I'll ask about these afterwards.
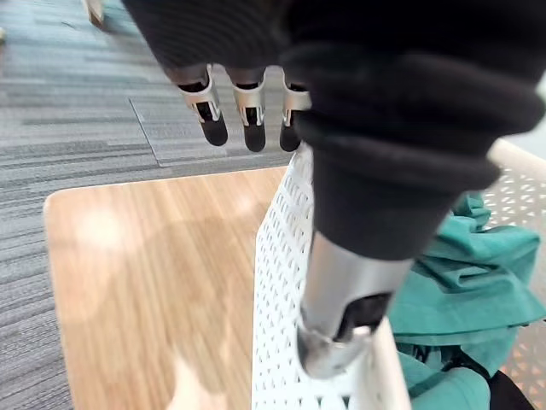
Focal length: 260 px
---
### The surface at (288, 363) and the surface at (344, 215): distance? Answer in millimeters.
84 mm or so.

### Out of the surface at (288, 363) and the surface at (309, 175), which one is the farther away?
Probably the surface at (309, 175).

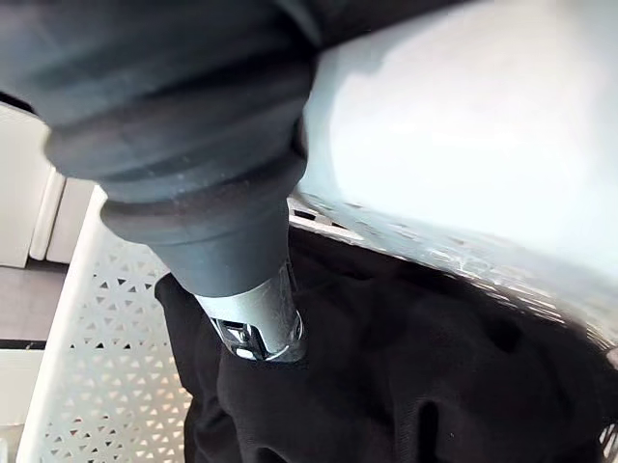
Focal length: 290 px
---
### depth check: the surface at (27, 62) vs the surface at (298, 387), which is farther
Looks like the surface at (298, 387).

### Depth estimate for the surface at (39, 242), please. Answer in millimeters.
Somewhere near 389 mm.

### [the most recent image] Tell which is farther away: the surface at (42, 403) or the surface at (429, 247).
The surface at (42, 403) is further.

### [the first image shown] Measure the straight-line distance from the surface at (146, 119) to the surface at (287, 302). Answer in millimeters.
roughly 1026 mm

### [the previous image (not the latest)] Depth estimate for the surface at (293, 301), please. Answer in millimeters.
That's 110 mm.

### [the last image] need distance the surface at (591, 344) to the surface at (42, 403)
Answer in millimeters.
~247 mm

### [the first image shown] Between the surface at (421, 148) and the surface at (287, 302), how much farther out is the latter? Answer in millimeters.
It's 74 mm farther away.

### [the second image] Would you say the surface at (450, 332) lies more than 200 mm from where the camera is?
No.

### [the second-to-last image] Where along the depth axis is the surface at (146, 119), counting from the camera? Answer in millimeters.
It's 936 mm away.

